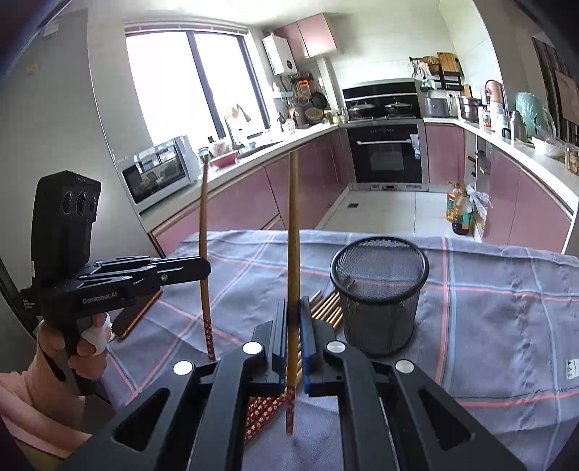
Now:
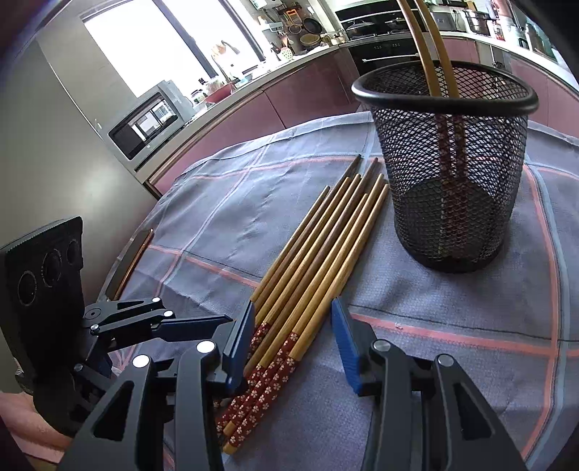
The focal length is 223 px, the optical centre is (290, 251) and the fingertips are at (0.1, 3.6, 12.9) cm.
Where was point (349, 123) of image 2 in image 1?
[330, 242]
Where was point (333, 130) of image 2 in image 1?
[318, 246]
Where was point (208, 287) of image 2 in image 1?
[220, 348]
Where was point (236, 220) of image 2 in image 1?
[241, 304]
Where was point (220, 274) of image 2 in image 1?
[230, 342]
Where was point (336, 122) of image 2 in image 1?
[321, 238]
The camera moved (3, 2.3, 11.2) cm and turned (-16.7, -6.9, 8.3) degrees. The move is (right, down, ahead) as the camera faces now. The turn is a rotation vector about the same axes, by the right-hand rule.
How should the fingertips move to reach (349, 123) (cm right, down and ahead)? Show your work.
Match in image 1: (330, 242)
Lens distortion: too large to triangulate
Depth by eye ≈ 23.9 cm
Right of the camera ≈ 7.5 cm
Down from the camera ≈ -16.0 cm
From the fingertips = (right, down, depth) - fingertips = (7.5, -16.0, 23.9) - (0.1, 3.6, 12.9) = (7.4, -19.6, 11.0) cm
Between the fingers? no
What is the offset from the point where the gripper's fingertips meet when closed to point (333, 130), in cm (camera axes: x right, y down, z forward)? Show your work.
Match in image 1: (318, 246)
Lens distortion: too large to triangulate
Depth by eye ≈ 24.8 cm
Right of the camera ≈ 5.5 cm
Down from the camera ≈ -15.2 cm
From the fingertips = (right, down, depth) - fingertips = (5.5, -15.2, 24.8) - (0.1, 3.6, 12.9) = (5.4, -18.8, 11.9) cm
Between the fingers? no
